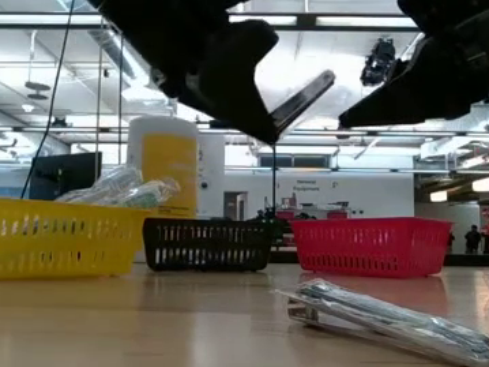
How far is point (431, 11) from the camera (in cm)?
35.3
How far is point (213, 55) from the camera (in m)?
0.243
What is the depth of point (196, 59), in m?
0.244
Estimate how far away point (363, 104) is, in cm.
34.3
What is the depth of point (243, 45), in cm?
24.5
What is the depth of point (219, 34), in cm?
24.6
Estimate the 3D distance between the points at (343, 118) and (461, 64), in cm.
9.9
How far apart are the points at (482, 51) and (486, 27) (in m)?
0.013
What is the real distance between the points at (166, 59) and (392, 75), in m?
0.197
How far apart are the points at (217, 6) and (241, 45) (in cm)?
7.0
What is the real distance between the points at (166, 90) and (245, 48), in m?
0.158
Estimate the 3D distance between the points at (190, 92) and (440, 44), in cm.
22.8
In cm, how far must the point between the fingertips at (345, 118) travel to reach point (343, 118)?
1.4
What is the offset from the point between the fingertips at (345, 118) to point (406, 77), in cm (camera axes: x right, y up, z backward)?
3.9, 2.5, 3.3
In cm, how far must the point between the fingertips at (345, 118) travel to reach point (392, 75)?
6.2
